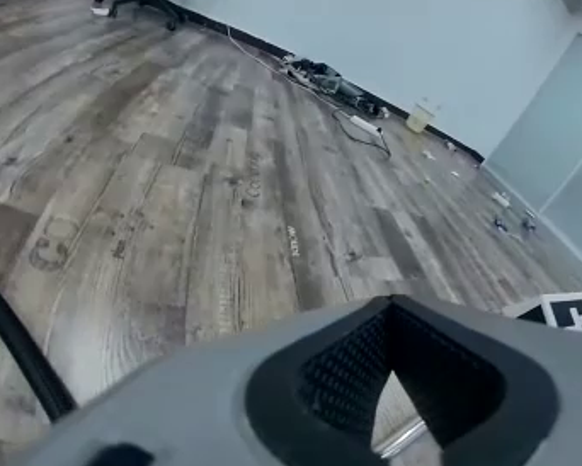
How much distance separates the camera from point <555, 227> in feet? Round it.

~6 ft

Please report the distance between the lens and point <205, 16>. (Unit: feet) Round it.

~6 ft

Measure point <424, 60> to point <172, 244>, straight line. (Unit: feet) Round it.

~9 ft

